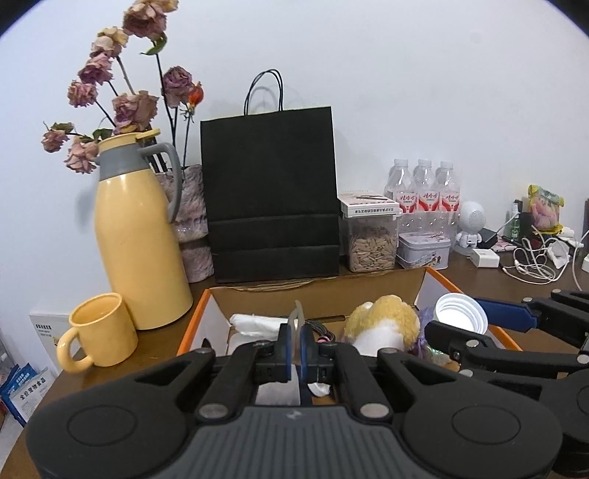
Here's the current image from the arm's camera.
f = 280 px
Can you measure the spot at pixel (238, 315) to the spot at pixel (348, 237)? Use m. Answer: Around 0.330 m.
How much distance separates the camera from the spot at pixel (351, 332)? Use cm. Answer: I'd say 29.8 cm.
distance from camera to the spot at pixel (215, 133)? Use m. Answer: The spot at pixel (215, 133) sits about 0.458 m away.
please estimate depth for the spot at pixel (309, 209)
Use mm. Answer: Close to 503 mm.
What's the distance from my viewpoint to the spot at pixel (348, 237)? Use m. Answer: Depth: 0.532 m.
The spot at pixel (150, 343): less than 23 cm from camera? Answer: no
